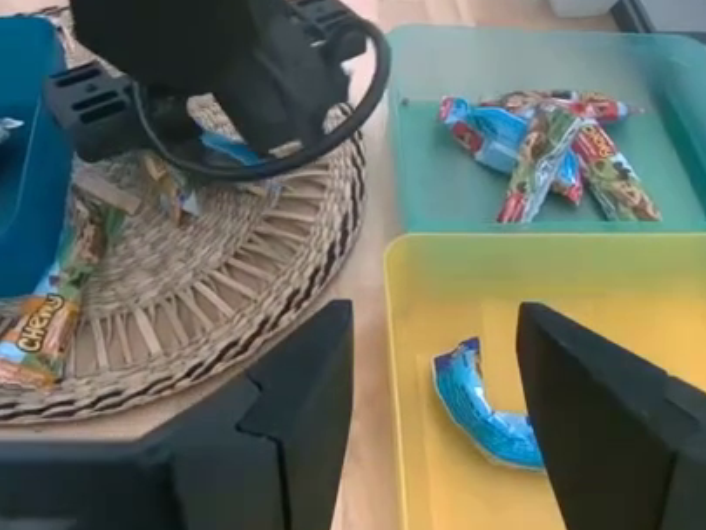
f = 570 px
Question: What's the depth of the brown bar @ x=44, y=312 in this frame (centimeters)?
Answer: 32.4 centimeters

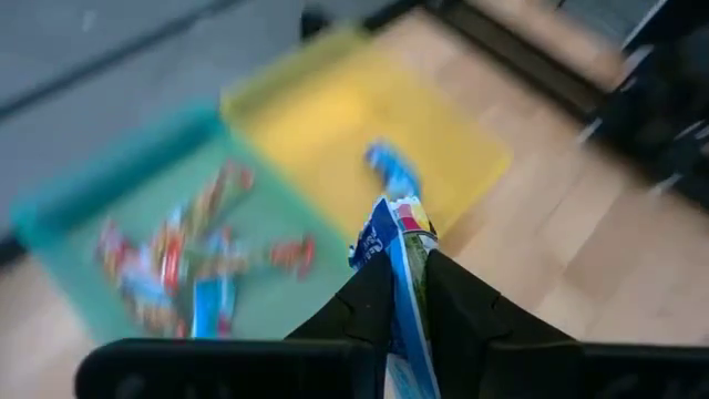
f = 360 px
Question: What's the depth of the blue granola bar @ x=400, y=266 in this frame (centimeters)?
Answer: 9.5 centimeters

